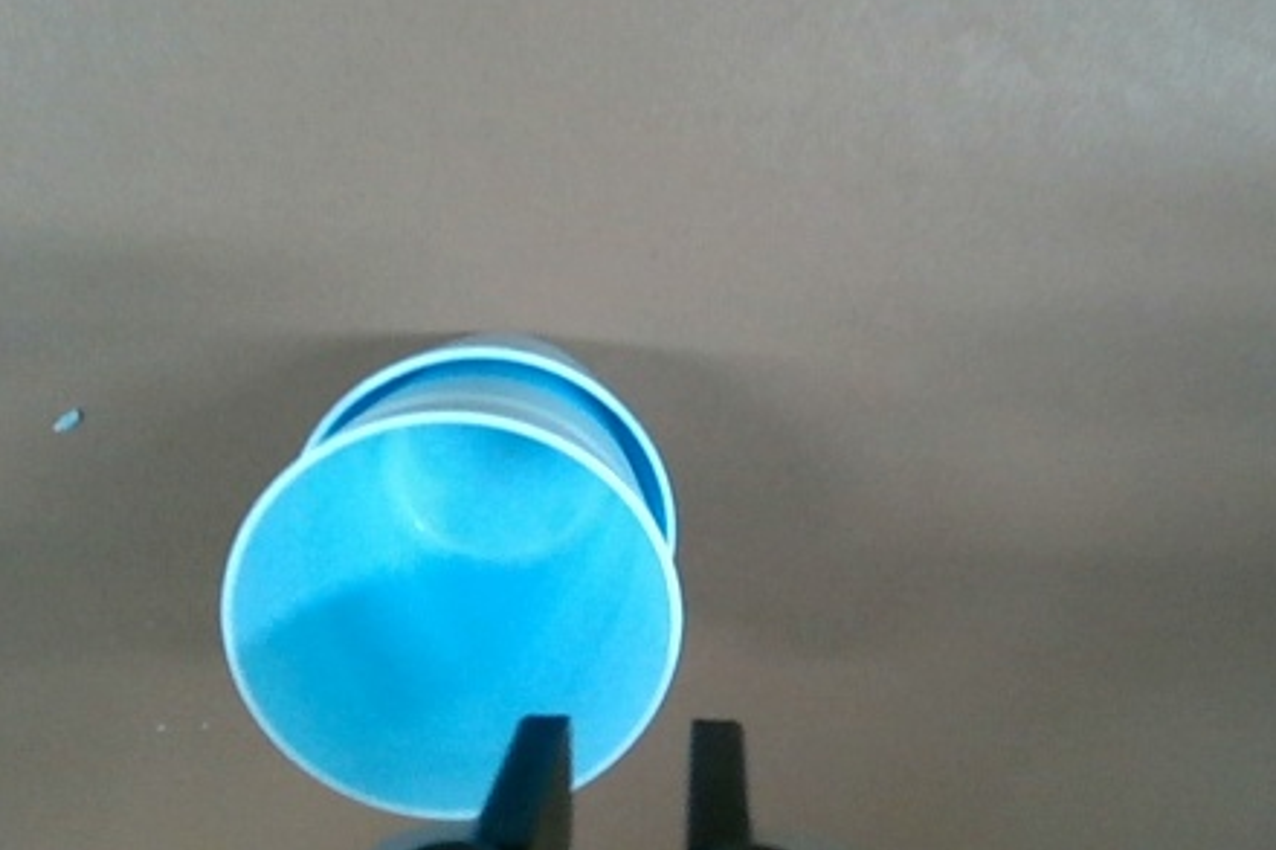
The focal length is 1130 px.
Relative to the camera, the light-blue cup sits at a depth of 27.6 cm.
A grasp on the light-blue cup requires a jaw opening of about 7.7 cm.
